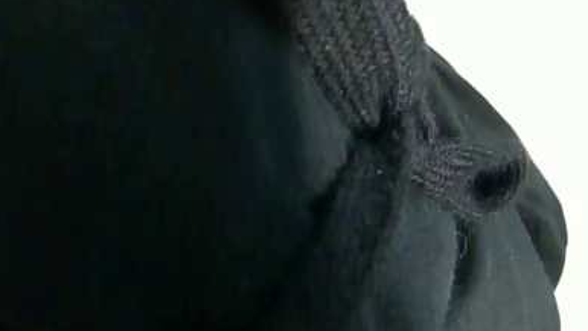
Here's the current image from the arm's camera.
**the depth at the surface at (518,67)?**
approx. 500 mm

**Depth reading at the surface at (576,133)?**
approx. 546 mm

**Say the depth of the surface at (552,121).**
approx. 543 mm

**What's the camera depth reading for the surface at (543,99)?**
approx. 523 mm

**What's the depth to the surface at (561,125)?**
approx. 544 mm

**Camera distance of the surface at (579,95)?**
approx. 509 mm

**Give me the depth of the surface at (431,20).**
approx. 484 mm

